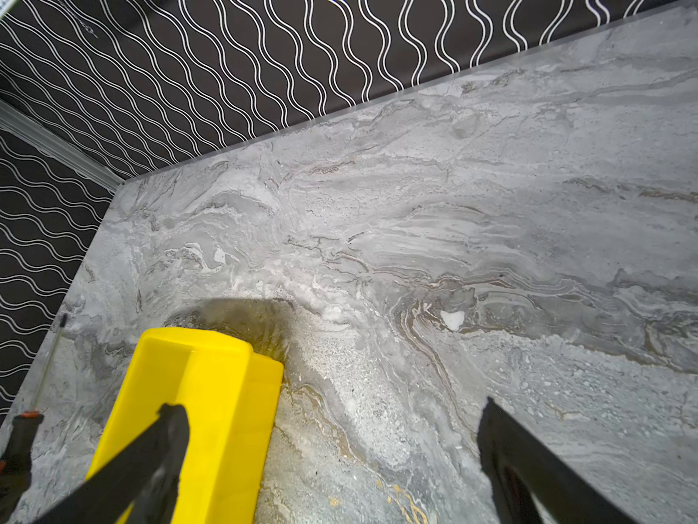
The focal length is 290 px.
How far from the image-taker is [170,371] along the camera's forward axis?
372 mm

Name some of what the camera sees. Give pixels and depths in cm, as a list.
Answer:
- marbled bench [520,226]: 29.2 cm

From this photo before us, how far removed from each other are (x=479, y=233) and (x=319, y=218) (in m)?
0.203

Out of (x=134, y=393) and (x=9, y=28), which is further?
(x=9, y=28)

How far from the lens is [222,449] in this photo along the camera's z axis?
0.249m

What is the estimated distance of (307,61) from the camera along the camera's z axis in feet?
1.464

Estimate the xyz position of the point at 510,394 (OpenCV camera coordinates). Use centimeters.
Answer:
(13.1, 10.1, 24.6)

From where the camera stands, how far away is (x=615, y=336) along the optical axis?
0.234 meters

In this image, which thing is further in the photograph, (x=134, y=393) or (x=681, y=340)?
(x=134, y=393)

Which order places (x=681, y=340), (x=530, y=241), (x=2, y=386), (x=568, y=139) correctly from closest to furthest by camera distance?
(x=681, y=340), (x=530, y=241), (x=568, y=139), (x=2, y=386)

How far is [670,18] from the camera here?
30.8 centimetres

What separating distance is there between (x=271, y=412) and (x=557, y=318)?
285mm

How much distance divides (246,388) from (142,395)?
16.9 cm

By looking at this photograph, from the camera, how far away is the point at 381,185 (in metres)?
0.383

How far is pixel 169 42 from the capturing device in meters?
0.449

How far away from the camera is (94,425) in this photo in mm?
434

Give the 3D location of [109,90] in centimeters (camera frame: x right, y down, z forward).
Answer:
(-46.6, -31.3, 53.9)

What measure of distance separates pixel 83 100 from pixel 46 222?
298mm
